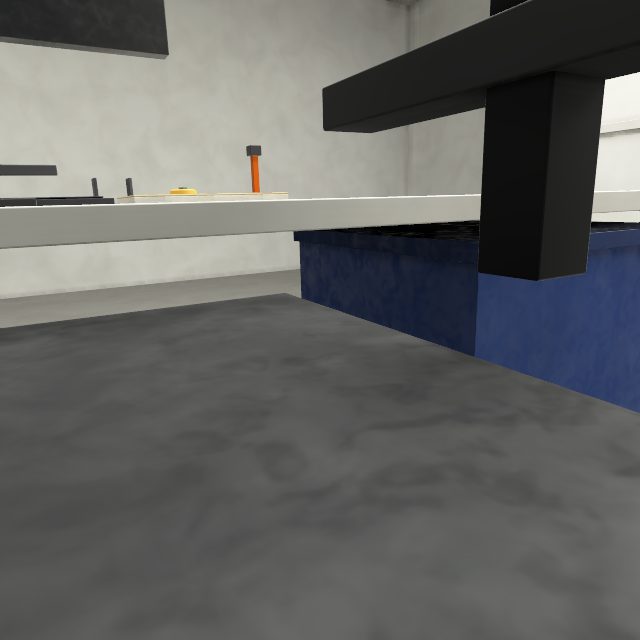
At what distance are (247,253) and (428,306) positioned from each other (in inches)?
188.74

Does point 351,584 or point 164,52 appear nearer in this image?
point 351,584

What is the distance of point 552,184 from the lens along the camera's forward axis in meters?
0.294

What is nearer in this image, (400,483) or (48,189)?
(400,483)

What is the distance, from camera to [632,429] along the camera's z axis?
218 millimetres

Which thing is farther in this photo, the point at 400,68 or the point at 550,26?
the point at 400,68

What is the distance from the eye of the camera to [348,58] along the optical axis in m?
5.588

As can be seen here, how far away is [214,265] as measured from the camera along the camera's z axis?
5.291 m

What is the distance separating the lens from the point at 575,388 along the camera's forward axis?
0.880 meters

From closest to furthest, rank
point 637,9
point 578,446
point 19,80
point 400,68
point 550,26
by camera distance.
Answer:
point 578,446 → point 637,9 → point 550,26 → point 400,68 → point 19,80

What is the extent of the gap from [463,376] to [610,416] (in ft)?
0.257

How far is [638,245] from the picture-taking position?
0.890 metres

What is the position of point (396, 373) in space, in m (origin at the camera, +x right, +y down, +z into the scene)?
(0.046, 0.032, 0.297)

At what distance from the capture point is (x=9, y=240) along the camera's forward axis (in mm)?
423

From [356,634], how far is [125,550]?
7.6cm

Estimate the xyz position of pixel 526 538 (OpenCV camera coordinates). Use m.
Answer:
(0.063, 0.067, 0.151)

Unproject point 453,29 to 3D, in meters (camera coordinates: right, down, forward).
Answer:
(1.445, -3.145, 5.323)

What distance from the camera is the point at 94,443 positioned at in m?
0.219

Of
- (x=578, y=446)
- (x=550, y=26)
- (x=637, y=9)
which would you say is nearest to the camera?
(x=578, y=446)

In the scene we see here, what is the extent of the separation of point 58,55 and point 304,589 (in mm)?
5266

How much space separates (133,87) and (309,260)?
14.246 feet

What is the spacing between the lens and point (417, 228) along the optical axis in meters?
1.042

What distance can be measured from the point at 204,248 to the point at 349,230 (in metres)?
4.393
